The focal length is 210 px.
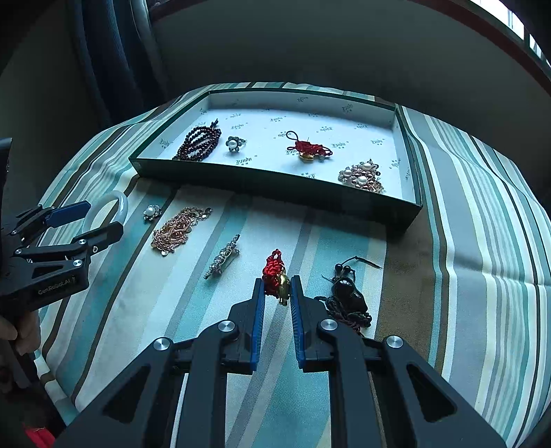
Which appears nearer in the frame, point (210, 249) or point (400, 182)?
point (210, 249)

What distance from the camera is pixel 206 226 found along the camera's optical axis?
190mm

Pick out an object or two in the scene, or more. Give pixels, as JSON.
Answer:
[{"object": "red knotted-cord charm", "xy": [275, 273]}]

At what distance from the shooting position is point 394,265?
0.152 m

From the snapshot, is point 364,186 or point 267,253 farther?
point 364,186

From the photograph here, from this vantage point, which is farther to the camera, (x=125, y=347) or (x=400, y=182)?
(x=400, y=182)

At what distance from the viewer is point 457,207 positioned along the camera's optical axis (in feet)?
0.597

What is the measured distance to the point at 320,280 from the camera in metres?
0.153

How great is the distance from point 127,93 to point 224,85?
1.491 feet

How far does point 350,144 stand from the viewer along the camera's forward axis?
0.250 m

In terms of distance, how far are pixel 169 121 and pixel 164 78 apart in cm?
71.7

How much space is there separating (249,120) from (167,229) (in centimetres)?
21.1

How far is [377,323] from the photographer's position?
0.421 ft

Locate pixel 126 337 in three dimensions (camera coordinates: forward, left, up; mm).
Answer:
(129, 128, -95)

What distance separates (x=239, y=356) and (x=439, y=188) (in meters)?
0.270

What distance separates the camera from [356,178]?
197 millimetres

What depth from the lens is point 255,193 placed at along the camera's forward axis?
0.204 m

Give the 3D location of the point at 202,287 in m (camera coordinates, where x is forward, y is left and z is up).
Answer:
(0.156, 0.058, -0.050)
